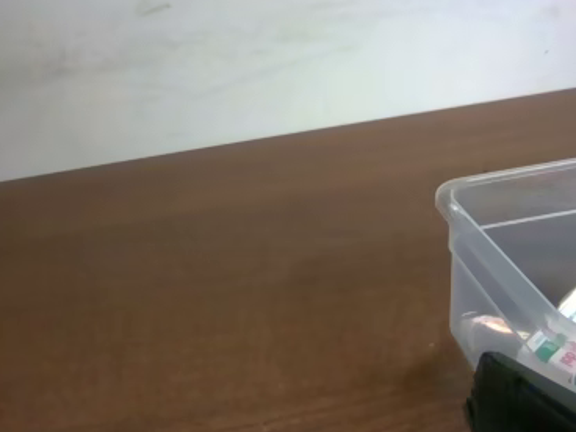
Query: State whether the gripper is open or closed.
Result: Can't tell; too little of it is visible.
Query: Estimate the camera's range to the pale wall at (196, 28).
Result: 53.7 cm
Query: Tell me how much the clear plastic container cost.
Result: Can't tell from the photo.
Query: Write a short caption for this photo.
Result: A clear plastic bin with a few items inside sits on a brown wooden surface near a pale wall.
